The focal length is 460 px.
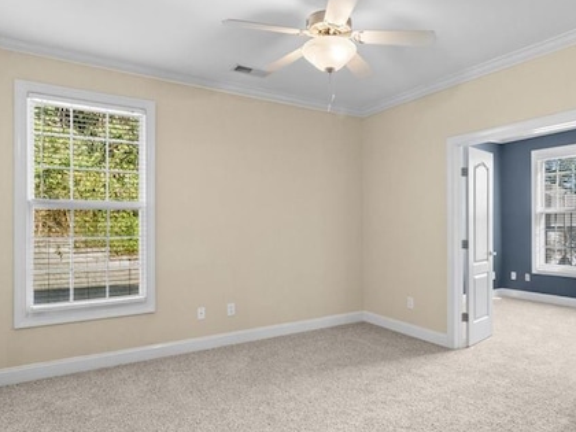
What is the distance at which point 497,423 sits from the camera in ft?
8.73

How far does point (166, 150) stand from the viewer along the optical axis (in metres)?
4.36

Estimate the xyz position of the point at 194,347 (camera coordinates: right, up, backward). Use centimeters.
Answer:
(-88, -125, -445)

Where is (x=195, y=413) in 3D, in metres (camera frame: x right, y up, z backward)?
(-0.59, -1.28, -3.01)

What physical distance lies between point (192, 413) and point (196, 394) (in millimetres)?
336

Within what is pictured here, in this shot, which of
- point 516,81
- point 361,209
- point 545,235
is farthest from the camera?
point 545,235

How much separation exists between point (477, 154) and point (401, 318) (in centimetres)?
194

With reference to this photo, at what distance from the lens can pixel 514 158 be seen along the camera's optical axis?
7.19 meters

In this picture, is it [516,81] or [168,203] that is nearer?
[516,81]

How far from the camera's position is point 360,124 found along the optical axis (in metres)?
5.56

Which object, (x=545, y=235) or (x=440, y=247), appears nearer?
(x=440, y=247)

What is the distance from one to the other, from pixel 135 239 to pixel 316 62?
7.87 feet

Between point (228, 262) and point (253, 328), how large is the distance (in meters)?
0.74

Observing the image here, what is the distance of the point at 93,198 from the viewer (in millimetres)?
4082

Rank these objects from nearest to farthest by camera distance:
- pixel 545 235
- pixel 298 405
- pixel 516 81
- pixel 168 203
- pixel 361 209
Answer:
1. pixel 298 405
2. pixel 516 81
3. pixel 168 203
4. pixel 361 209
5. pixel 545 235

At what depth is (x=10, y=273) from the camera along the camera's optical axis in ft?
12.3

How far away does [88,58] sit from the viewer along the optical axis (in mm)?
4015

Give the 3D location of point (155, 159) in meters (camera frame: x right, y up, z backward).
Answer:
(-1.17, 0.50, -4.30)

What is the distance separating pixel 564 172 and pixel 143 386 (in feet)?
20.9

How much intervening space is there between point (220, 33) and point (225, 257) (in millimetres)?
2097

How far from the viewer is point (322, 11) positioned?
8.79 feet

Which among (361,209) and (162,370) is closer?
(162,370)

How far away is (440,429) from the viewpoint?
2612mm
